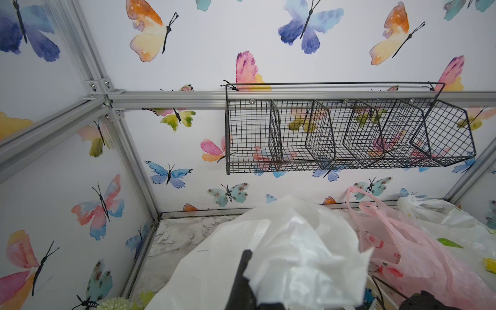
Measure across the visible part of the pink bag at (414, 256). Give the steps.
True span ≈ 13.7 cm
Opposite edges: (393, 285), (429, 238)
Span in pixels = √((429 − 393)² + (285 − 238)²) = 59 px
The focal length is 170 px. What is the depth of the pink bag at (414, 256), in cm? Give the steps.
Depth = focal length × true span / span in pixels = 170 × 13.7 / 59 = 39.5 cm
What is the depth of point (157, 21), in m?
0.347
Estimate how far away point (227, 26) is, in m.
0.362
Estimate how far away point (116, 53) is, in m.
0.370
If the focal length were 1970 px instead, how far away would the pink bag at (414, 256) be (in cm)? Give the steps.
Depth = focal length × true span / span in pixels = 1970 × 13.7 / 59 = 457.4 cm
